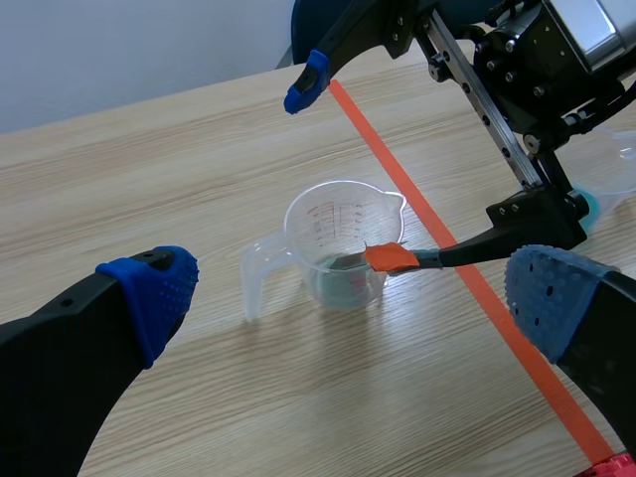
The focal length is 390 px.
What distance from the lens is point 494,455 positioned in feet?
0.93

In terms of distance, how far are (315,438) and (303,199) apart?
0.19m

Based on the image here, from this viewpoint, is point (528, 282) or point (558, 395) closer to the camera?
point (528, 282)

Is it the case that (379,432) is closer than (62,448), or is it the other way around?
(62,448)

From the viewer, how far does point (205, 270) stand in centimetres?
38.6

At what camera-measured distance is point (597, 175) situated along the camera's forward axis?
1.258 ft

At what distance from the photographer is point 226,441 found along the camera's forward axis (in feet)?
0.97

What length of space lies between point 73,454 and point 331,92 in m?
0.55

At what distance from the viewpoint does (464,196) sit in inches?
16.97

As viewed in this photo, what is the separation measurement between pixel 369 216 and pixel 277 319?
0.12 metres

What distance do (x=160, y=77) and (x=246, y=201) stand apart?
2.554 feet

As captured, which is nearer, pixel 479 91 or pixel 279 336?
pixel 479 91

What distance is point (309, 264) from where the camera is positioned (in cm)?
29.7

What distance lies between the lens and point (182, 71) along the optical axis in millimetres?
1054

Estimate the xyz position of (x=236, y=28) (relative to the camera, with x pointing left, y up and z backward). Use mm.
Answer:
(224, 575, -1018)

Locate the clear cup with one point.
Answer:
(318, 233)

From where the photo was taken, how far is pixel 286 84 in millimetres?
572

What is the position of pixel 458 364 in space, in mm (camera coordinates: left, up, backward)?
(-114, -98, -322)
